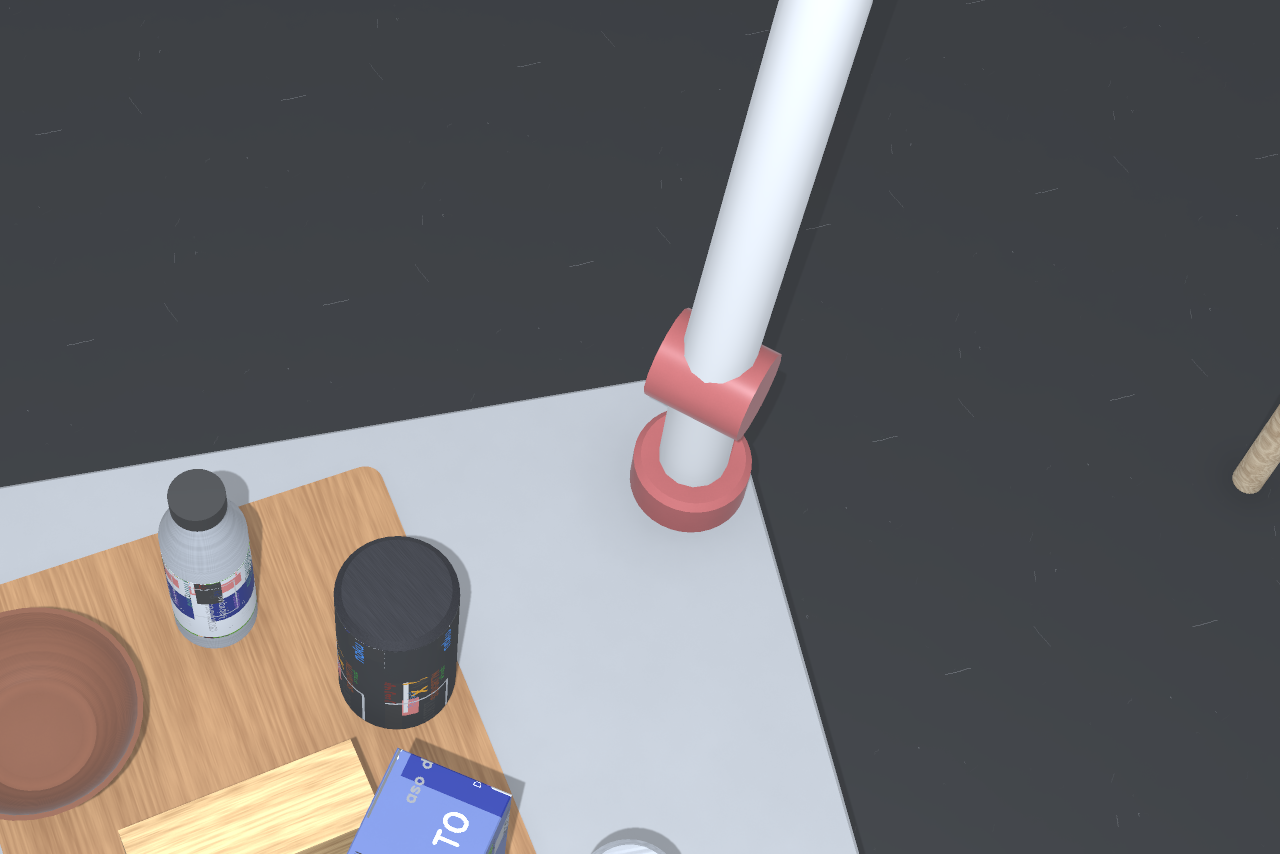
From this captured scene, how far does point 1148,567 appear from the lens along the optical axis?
2.125 meters

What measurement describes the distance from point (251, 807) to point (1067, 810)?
0.930 metres

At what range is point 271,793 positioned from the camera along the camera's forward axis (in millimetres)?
1285

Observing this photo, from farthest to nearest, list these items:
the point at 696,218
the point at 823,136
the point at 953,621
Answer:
the point at 696,218 → the point at 953,621 → the point at 823,136

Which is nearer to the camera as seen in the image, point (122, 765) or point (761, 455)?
point (122, 765)

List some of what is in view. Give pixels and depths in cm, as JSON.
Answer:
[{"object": "can", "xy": [397, 631], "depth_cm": 125.5}]

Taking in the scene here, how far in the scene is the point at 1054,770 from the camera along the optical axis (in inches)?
79.85

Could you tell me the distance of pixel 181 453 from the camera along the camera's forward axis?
82.46 inches

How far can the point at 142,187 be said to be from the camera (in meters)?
2.217

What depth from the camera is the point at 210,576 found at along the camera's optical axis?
1.286 m

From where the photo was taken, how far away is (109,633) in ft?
4.359

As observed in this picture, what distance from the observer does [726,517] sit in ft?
4.691

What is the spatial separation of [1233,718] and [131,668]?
1087 mm

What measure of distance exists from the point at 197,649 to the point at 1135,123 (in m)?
1.291

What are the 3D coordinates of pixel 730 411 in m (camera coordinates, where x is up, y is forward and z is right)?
(0.008, 1.307, 0.049)

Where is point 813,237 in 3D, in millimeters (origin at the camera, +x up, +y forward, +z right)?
(176, 2255, 162)

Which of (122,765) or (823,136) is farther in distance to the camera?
(122,765)

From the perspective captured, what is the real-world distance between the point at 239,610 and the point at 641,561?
238 mm
